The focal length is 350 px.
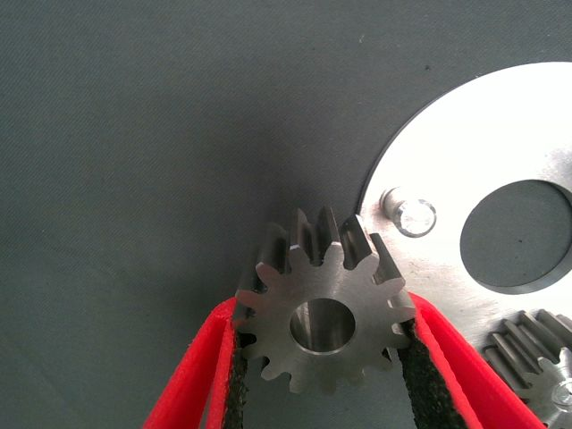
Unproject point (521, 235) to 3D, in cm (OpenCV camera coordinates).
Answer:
(10.1, 0.6, 14.8)

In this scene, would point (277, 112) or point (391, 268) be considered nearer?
point (391, 268)

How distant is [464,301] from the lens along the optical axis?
0.500 ft

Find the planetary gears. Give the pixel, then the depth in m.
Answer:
(323, 311), 0.089 m

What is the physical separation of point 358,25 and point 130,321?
0.17m

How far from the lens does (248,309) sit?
3.16 inches

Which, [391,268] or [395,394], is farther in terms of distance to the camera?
[395,394]

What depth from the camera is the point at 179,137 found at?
0.15 meters

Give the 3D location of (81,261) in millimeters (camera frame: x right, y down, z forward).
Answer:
(-103, 20, 170)

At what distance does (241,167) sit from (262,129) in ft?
0.06

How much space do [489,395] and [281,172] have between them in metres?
0.11

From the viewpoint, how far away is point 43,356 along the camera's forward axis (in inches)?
7.33

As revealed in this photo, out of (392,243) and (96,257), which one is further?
(96,257)

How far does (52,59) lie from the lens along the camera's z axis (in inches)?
5.71

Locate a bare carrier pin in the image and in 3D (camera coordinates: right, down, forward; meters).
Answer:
(408, 215), at (0.046, -0.002, 0.130)

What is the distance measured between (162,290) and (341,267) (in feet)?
0.41

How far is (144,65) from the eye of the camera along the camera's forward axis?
5.62 inches

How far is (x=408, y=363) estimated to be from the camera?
0.08m

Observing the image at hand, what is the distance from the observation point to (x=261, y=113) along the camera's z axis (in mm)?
144
